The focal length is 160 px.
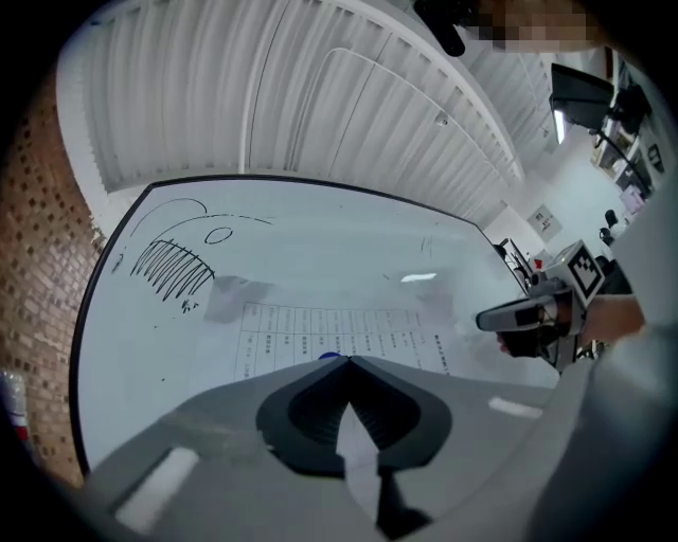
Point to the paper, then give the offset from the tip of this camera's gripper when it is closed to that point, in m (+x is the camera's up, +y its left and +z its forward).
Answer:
(319, 329), offset (0.000, 0.028, 0.033)

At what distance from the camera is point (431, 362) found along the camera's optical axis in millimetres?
155

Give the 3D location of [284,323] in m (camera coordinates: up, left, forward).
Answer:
(-0.046, 0.051, 0.136)

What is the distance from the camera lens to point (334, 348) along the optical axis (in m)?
0.137

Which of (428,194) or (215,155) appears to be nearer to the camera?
(215,155)

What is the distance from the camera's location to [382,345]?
0.500 feet

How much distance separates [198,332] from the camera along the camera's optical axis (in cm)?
10.4

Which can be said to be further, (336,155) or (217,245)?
(336,155)

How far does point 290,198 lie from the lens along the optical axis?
0.824ft

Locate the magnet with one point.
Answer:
(329, 355)

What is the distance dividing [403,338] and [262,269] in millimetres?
171

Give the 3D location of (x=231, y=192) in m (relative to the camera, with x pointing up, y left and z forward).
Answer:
(0.134, 0.181, 0.217)

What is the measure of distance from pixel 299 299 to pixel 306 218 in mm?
134

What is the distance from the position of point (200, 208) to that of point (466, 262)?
0.545m

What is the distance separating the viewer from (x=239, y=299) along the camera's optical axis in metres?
0.135

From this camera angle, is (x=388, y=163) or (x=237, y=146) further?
(x=388, y=163)

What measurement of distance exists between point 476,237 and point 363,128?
48.06 inches

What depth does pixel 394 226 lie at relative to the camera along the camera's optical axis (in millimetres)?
303

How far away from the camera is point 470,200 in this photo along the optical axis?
2.011m
